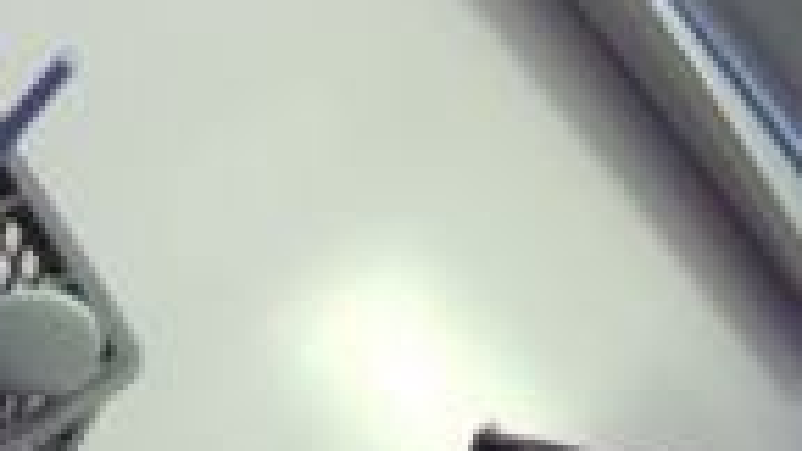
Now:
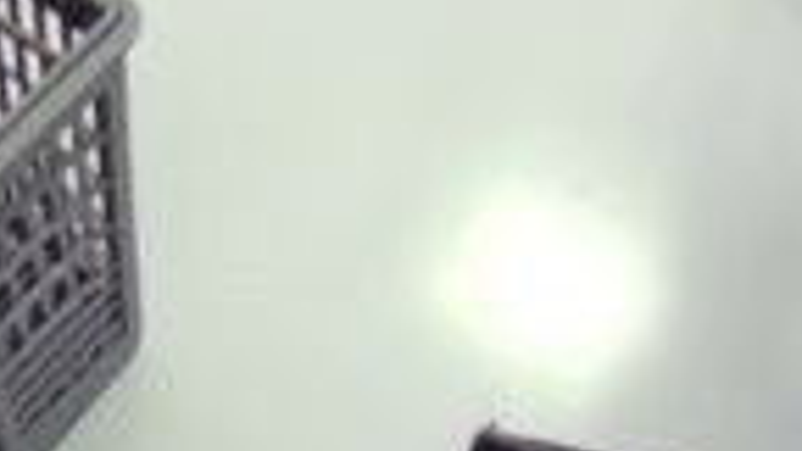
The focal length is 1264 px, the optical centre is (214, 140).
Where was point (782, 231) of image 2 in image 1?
out of view
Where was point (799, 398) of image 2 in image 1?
out of view
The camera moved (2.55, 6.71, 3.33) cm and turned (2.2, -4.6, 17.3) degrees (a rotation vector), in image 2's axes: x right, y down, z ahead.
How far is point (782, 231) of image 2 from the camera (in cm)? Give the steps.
In image 1: out of view, so can't triangulate
Depth ≈ 32.0 cm
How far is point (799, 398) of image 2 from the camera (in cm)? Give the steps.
In image 1: out of view, so can't triangulate
Depth ≈ 29.2 cm
